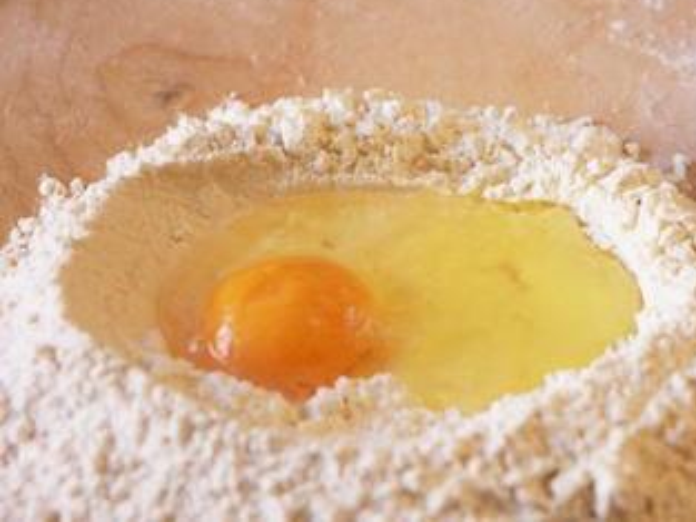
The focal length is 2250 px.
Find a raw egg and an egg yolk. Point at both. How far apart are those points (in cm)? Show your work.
Raw egg: pixel (396, 296), depth ≈ 48.0 cm
Egg yolk: pixel (290, 325), depth ≈ 46.3 cm
Offset in the image plane ≈ 2.2 cm
Depth offset = 48.0 − 46.3 = 1.7 cm
Straight-line distance = √(offset in the image plane² + depth offset²) = √(2.2² + 1.7²) = 2.8 cm
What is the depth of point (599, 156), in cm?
50.9
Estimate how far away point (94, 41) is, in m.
0.58
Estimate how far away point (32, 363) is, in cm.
45.6
